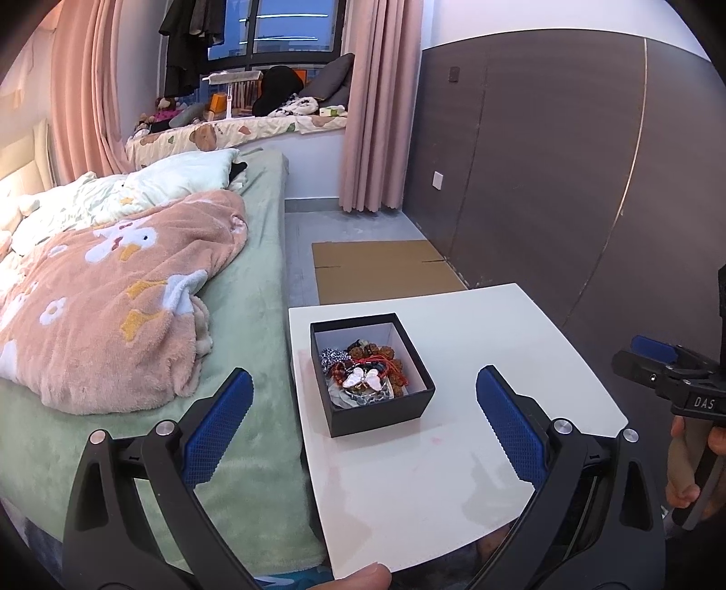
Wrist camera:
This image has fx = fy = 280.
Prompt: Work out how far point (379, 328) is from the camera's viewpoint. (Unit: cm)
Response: It's 34.5 centimeters away.

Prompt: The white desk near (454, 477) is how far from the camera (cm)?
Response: The camera is 23.2 centimeters from the white desk near (454, 477).

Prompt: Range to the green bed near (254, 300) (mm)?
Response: It's about 431 millimeters away.

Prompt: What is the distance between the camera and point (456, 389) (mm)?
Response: Roughly 326 millimeters.

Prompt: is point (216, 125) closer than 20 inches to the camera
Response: no

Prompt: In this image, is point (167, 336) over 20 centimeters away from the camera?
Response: yes

